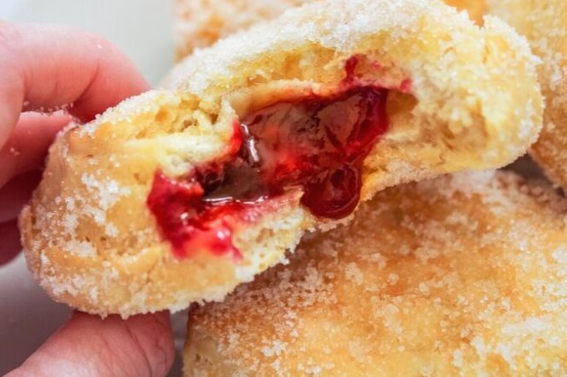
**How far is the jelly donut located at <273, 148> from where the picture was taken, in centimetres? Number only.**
18.5

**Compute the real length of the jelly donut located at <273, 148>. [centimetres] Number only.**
8.3

